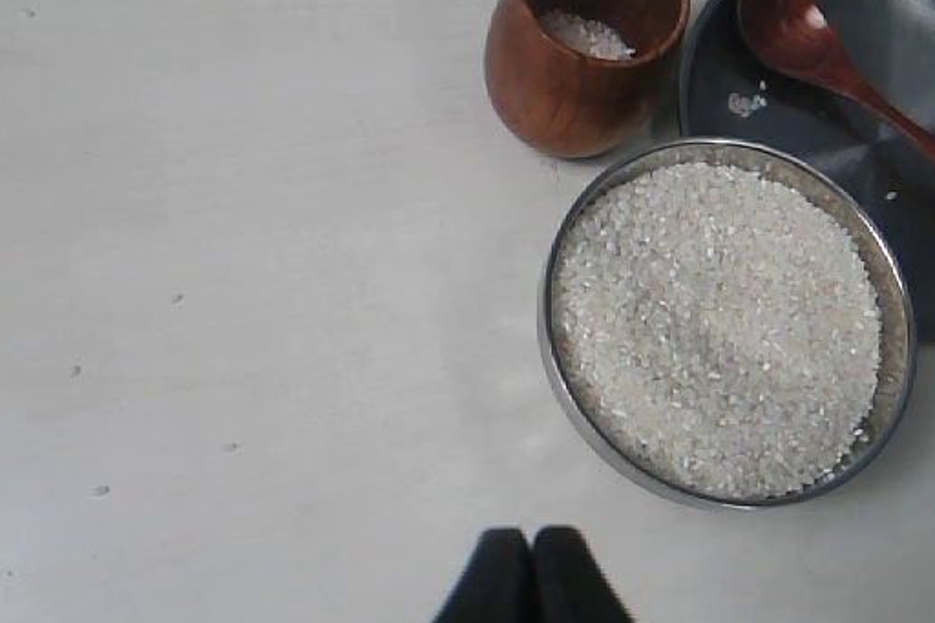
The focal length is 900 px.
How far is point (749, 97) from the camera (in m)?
0.418
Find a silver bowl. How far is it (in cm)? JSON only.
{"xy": [771, 165], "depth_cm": 34.3}
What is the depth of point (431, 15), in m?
0.405
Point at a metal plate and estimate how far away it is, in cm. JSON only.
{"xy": [926, 31], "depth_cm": 44.4}
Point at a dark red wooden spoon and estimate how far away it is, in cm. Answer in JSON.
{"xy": [784, 24], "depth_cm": 42.0}
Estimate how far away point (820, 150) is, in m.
0.422
